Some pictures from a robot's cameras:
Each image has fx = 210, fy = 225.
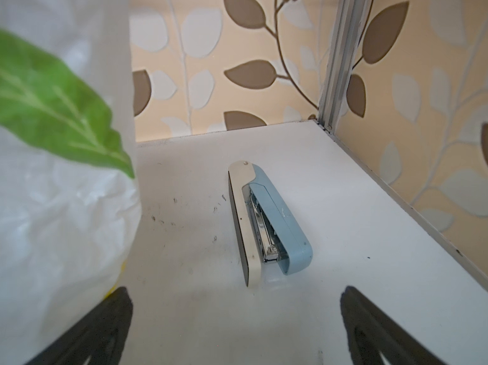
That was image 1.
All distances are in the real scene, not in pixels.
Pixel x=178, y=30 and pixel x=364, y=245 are 42.6 centimeters apart.
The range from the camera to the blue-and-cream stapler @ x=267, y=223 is 23.2 centimeters.
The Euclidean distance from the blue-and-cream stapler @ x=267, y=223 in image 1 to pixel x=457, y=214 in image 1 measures 25.8 centimeters.
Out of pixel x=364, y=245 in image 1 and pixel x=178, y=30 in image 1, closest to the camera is pixel x=364, y=245 in image 1.
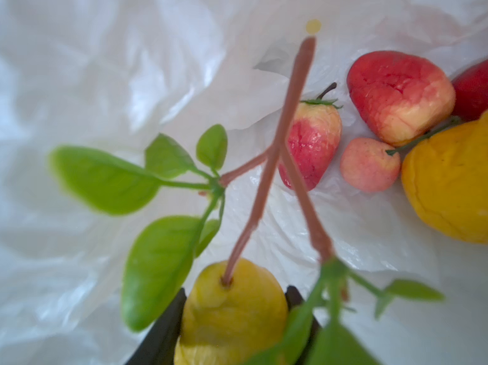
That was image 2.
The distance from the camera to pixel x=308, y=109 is 17.4 centimeters.
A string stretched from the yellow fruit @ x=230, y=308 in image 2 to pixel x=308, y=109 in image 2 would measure 15.1 centimeters.
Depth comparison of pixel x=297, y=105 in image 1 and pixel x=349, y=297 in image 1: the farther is pixel x=297, y=105 in image 1.
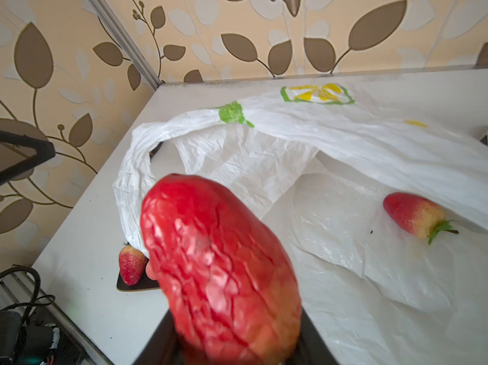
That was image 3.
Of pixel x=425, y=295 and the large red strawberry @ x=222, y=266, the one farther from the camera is pixel x=425, y=295.
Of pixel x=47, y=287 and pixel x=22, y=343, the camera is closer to pixel x=22, y=343.
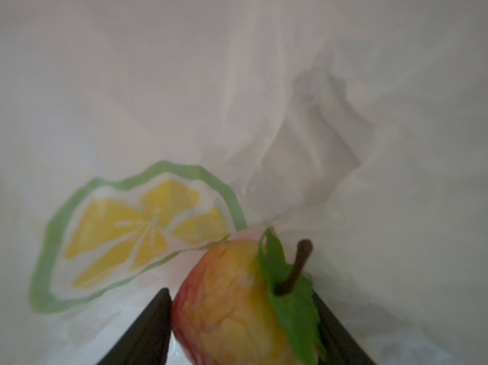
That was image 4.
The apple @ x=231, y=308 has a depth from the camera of 7.0 centimeters.
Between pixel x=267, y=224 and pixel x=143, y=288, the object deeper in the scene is pixel x=143, y=288.
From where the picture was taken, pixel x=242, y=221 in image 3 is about 7.4 centimeters away.
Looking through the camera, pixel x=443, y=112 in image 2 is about 13.9 centimeters away.
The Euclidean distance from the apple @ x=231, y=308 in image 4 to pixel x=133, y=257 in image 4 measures 9.9 centimeters.
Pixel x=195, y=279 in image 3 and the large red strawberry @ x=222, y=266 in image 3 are 1.0 centimeters apart.
